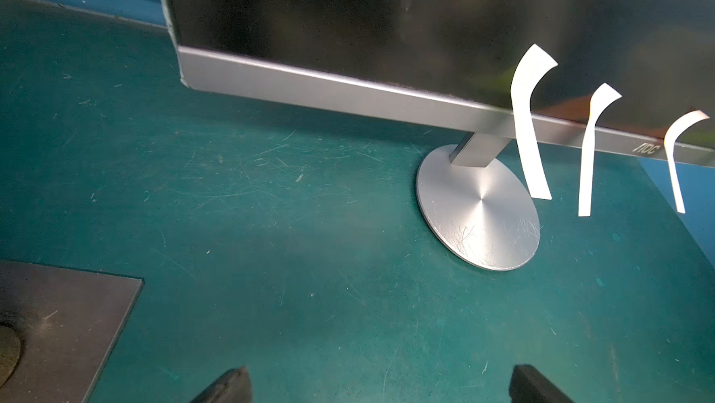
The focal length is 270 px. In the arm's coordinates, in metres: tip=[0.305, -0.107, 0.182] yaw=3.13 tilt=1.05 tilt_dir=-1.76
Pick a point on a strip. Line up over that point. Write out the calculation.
Strip: at (606, 96)
Spot straight below the gripper: (324, 381)
Gap right in the image ≈ 0.128 m
Gap up in the image ≈ 0.134 m
Image right, in the arm's axes = (cos(yaw), sin(yaw)) = (cos(3.13), sin(3.13)) = (-1.000, 0.012)
Image up, in the arm's axes = (-sin(yaw), cos(yaw)) = (-0.012, -1.000)
Move = gap right × image right + gap up × image up = 0.128 × (-1.000, 0.012) + 0.134 × (-0.012, -1.000) = (-0.130, -0.132) m
Target = tip + move = (0.305, -0.107) + (-0.130, -0.132) = (0.175, -0.239) m
Length of the move = √((-0.130)² + (-0.132)²) = 0.185 m
Lined up before moving (within 0.02 m)? 0.185 ≥ 0.02, so no
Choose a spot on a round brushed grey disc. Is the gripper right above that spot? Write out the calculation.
Round brushed grey disc: at (477, 208)
Spot straight below the gripper: (324, 381)
Gap right in the image ≈ 0.182 m
Gap up in the image ≈ 0.188 m
Image right, in the arm's axes = (cos(yaw), sin(yaw)) = (cos(3.13), sin(3.13)) = (-1.000, 0.012)
Image up, in the arm's axes = (-sin(yaw), cos(yaw)) = (-0.012, -1.000)
Move = gap right × image right + gap up × image up = 0.182 × (-1.000, 0.012) + 0.188 × (-0.012, -1.000) = (-0.184, -0.186) m
Target = tip + move = (0.305, -0.107) + (-0.184, -0.186) = (0.121, -0.293) m
Length of the move = √((-0.184)² + (-0.186)²) = 0.262 m
Lined up (within 0.02 m)? 0.262 ≥ 0.02, so no
